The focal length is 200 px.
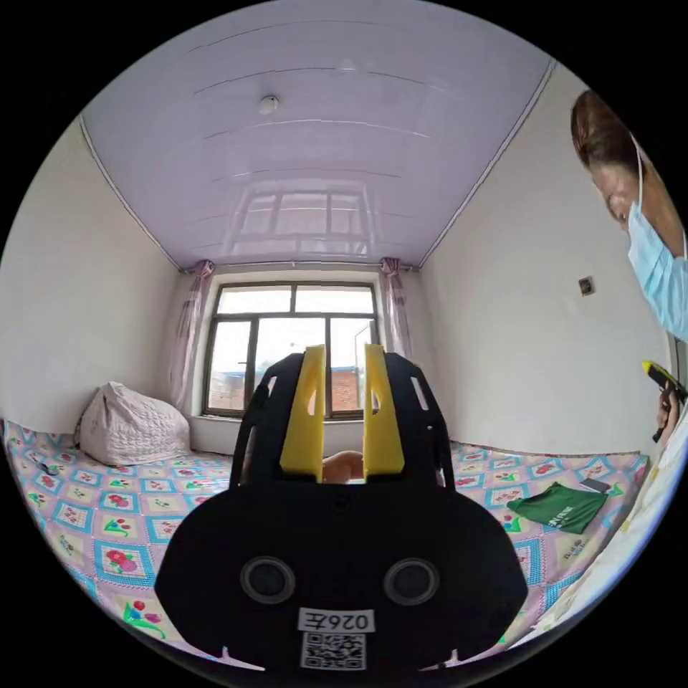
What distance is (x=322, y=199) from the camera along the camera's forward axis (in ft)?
6.414

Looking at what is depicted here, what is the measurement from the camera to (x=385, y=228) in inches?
98.34

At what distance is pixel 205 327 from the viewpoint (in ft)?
9.084

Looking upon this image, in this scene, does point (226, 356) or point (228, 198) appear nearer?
point (228, 198)

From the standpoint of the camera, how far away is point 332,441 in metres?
2.746

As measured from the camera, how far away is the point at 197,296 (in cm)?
260.4

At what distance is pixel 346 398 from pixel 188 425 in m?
2.515

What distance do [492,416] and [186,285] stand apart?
505.9 cm

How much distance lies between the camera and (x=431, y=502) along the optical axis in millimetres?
47

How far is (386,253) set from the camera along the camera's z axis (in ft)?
9.966

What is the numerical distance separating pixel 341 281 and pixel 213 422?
310.8 centimetres

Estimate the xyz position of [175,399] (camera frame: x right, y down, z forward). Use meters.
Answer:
(-2.581, 0.723, 2.249)

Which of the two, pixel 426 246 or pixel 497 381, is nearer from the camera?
pixel 497 381

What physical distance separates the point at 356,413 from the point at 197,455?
251.1 cm

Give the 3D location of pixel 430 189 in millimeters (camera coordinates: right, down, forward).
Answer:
(944, -1880, 1782)

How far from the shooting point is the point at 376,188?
1.822 m

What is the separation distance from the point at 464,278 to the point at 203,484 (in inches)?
147.15

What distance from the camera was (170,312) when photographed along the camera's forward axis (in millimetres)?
2614

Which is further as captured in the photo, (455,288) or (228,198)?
(455,288)

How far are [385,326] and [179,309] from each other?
140.03 inches

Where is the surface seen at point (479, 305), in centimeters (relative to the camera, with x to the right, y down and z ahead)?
(158.7, -54.7, 211.0)
